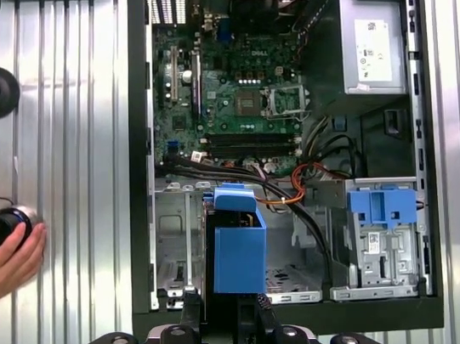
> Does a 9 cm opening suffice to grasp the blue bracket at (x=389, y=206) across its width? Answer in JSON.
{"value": true}
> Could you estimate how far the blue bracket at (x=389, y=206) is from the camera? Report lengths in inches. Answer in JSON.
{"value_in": 15}
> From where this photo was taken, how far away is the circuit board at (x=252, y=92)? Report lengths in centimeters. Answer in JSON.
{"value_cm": 55}
